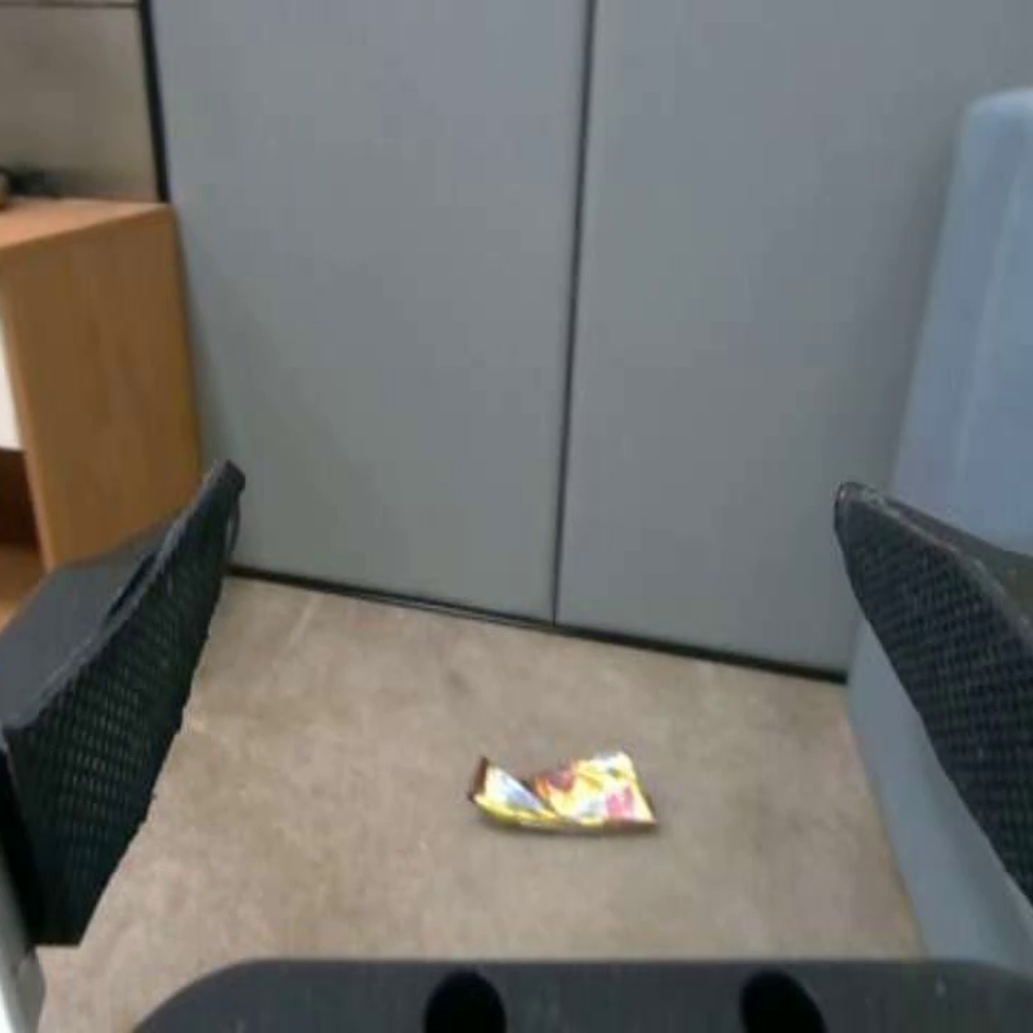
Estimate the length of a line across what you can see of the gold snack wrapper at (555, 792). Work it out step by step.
Physical size ≈ 18.8 cm
Edges: (469, 796), (641, 790)
Apparent size = sqrt((641 - 469)^2 + (796 - 790)^2) = 172 px
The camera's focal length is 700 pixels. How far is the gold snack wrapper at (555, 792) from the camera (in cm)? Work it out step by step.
Distance = focal length * physical size / apparent size = 700 * 18.8 / 172 = 76.5 cm
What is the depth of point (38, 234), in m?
0.736
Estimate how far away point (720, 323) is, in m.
0.851
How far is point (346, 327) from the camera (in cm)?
95.5
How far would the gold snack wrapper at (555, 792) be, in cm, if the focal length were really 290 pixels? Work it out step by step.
Distance = focal length * physical size / apparent size = 290 * 18.8 / 172 = 31.7 cm
